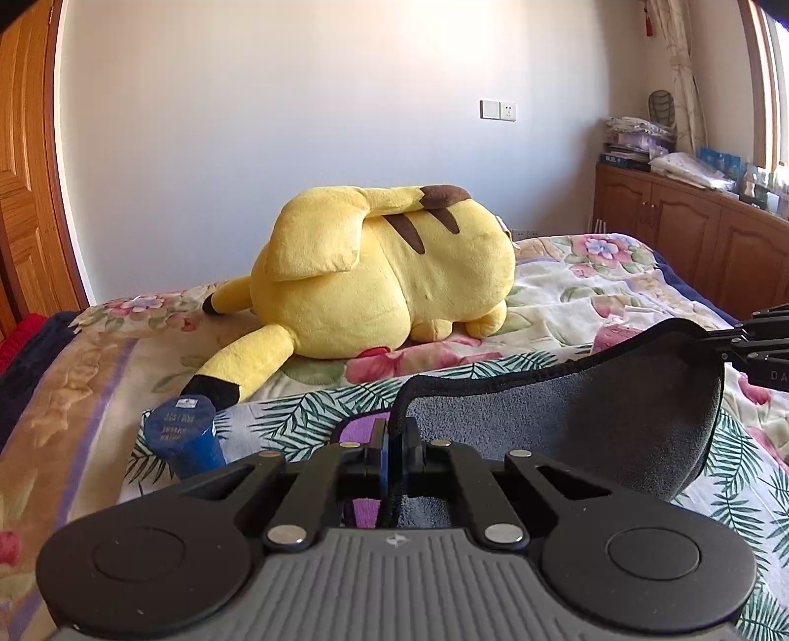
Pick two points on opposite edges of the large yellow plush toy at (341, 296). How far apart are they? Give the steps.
Real size ≈ 22.6 cm
Endpoints: (313, 188), (358, 356)
Size in the image = √((358 − 313)² + (356 − 188)²) = 174 px
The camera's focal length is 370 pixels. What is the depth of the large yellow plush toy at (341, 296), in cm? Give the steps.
Depth = focal length × real size ÷ size in the image = 370 × 22.6 ÷ 174 = 48.1 cm
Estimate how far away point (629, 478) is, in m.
0.168
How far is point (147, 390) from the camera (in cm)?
40.4
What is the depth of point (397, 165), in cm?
135.2
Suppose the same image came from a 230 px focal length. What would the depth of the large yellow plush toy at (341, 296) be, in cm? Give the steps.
Depth = focal length × real size ÷ size in the image = 230 × 22.6 ÷ 174 = 29.9 cm
